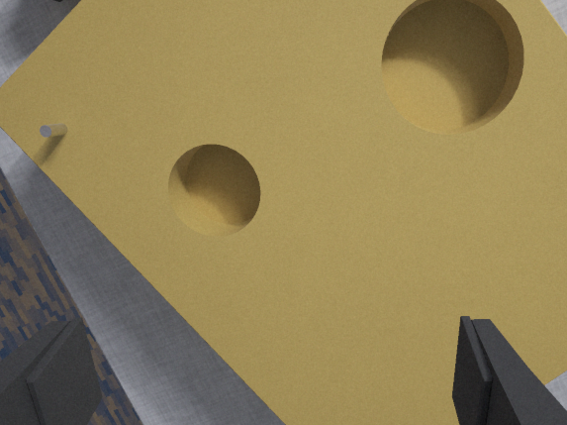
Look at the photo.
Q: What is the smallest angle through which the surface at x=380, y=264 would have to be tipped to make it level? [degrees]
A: 0°.
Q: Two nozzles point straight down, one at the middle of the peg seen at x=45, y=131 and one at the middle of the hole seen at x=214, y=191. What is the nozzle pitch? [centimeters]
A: 6 centimeters.
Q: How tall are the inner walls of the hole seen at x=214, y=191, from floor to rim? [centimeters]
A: 2 centimeters.
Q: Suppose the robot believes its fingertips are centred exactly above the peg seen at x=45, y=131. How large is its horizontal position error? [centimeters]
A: 10 centimeters.
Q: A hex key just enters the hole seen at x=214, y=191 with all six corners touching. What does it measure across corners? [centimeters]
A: 3 centimeters.
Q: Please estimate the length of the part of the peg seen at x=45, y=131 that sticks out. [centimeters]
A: 1 centimeter.
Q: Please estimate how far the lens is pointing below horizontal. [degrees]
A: 74°.
